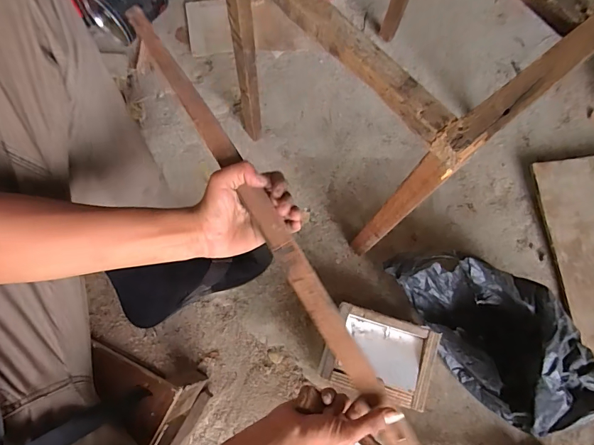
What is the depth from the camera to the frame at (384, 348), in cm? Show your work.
Opposite edges: (324, 349), (431, 379)
Actual span across the view ≈ 17.1 cm
Apparent span = sqrt((431 - 324)^2 + (379 - 349)^2) = 111 px
Focal length ≈ 400 px
Distance from the camera = focal length * actual span / apparent span = 400 * 17.1 / 111 = 61.6 cm
